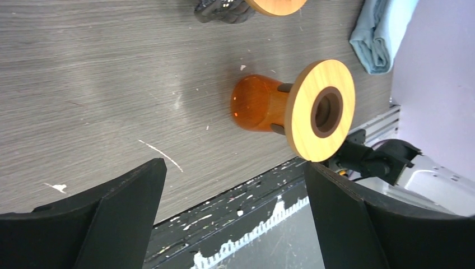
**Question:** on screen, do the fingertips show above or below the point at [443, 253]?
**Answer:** The fingertips appear above the point at [443, 253] in the picture.

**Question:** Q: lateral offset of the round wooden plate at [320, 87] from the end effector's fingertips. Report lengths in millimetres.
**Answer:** Should be 93mm to the right.

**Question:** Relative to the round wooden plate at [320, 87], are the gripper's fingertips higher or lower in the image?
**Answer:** The gripper's fingertips are lower in the image.

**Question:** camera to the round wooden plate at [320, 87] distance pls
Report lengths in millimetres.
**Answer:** The camera is 263mm from the round wooden plate at [320, 87].

